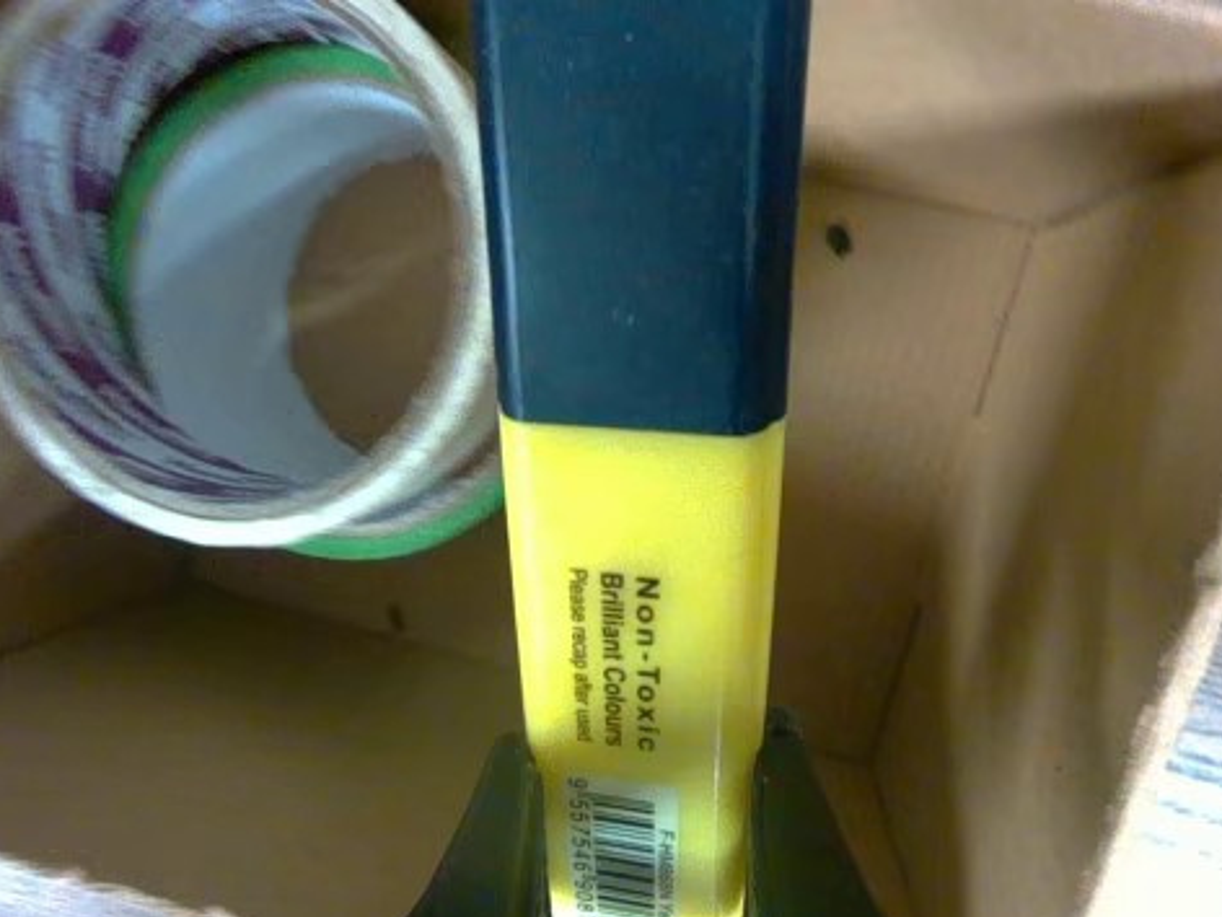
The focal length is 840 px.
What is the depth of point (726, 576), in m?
0.071
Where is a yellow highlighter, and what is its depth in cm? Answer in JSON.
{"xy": [640, 89], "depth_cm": 5.8}
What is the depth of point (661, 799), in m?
0.080
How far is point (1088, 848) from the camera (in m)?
0.100
